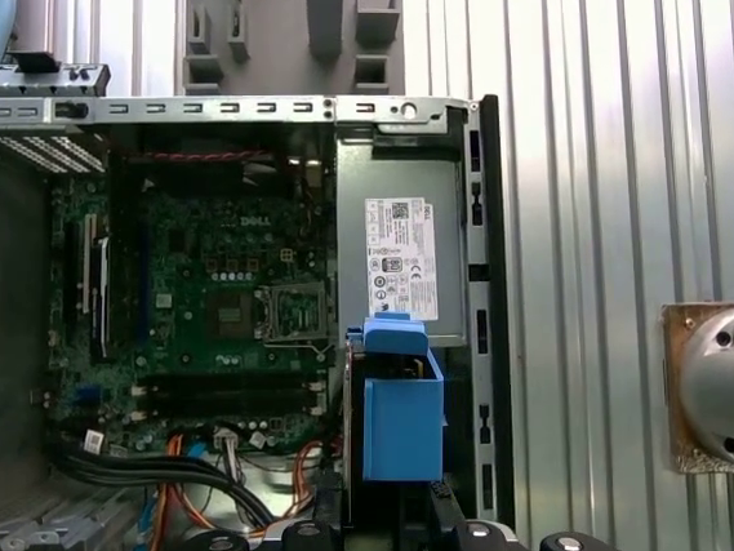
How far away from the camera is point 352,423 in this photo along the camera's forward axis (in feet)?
0.438

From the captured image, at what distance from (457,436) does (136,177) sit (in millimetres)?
334

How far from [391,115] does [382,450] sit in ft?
0.769

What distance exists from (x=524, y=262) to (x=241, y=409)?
0.292m

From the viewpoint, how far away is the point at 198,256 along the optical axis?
1.476ft

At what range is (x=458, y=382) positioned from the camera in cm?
31.5

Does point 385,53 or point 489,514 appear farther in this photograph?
point 385,53

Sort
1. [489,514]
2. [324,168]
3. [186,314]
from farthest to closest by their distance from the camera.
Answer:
1. [186,314]
2. [324,168]
3. [489,514]

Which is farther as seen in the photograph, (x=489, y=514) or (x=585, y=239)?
(x=585, y=239)

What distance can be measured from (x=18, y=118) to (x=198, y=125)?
10.5cm

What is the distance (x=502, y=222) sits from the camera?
1.022 feet

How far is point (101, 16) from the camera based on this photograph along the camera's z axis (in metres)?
0.481

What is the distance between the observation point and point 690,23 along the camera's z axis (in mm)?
521

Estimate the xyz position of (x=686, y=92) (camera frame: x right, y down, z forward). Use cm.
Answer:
(31.8, -18.2, 51.3)

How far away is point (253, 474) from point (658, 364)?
0.390 meters

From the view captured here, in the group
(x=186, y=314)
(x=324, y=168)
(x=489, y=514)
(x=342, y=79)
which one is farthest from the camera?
(x=342, y=79)

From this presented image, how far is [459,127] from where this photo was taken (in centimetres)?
31.9

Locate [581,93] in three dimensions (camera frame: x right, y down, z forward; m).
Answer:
(0.210, -0.179, 0.506)

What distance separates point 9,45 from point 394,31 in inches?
13.76

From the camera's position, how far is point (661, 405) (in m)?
0.482

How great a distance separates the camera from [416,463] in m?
0.126

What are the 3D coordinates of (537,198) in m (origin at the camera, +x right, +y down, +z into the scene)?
(0.163, -0.074, 0.494)
